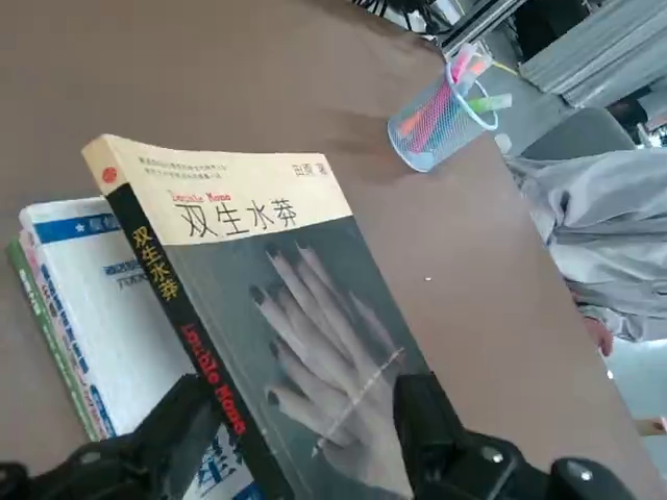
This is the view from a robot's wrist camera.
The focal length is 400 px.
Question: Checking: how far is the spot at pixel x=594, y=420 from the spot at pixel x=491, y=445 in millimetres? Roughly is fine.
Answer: 582

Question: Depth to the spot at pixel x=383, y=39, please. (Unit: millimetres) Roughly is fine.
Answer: 595

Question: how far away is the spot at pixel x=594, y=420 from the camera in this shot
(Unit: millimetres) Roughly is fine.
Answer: 547

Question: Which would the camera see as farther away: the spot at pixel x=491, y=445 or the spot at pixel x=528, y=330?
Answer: spot at pixel x=528, y=330

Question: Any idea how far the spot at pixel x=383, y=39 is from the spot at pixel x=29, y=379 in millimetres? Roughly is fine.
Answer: 597

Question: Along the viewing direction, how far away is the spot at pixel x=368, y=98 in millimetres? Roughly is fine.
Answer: 493

